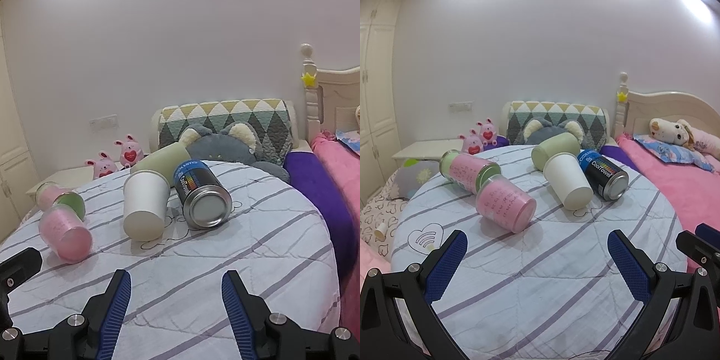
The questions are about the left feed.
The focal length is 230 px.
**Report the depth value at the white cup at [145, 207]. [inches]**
11 inches

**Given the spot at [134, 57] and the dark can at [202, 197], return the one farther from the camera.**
the spot at [134, 57]

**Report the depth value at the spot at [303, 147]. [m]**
0.99 meters

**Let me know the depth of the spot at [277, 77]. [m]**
1.06 meters

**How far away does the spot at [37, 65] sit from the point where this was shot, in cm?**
144 centimeters

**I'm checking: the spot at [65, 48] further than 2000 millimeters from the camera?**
no

